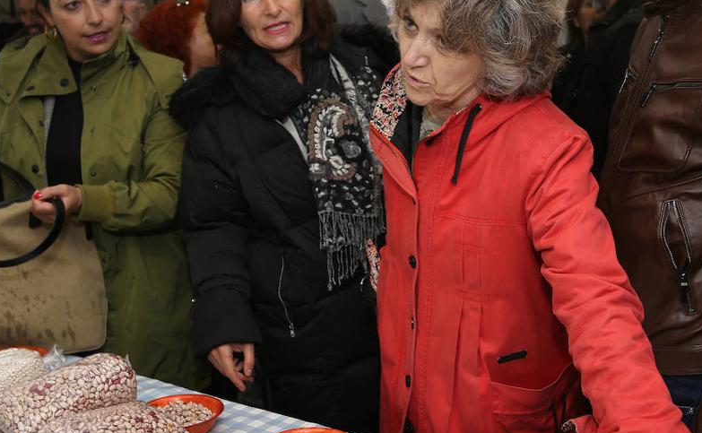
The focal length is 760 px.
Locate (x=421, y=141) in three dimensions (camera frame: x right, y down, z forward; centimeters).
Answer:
(13, -14, 138)

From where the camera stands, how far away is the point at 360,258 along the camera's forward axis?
1.81m

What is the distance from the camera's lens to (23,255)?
5.95 feet

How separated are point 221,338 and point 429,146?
68 centimetres

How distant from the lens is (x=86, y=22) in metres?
2.08

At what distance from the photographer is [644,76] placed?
1.41 m

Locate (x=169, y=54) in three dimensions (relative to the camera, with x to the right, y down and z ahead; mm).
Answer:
(-714, -638, 2951)

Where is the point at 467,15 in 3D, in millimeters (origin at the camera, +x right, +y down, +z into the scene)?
(192, -331, 1223)

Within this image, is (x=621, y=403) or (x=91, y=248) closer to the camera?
(x=621, y=403)

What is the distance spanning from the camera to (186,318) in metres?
2.21

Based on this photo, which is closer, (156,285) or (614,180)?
(614,180)

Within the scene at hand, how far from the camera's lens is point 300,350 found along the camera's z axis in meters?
1.83

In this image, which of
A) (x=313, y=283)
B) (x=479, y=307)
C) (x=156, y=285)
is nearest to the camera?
(x=479, y=307)

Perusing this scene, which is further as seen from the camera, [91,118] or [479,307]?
[91,118]

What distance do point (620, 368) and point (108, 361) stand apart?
81 cm

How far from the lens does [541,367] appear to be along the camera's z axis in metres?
1.38

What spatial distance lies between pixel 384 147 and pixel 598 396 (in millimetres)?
610

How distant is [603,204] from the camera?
149cm

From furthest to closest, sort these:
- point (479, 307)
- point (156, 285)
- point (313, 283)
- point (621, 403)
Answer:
point (156, 285) → point (313, 283) → point (479, 307) → point (621, 403)

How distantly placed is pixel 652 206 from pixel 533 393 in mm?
394

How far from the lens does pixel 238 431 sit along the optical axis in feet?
4.59

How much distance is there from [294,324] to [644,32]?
1021mm

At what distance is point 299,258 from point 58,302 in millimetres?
630
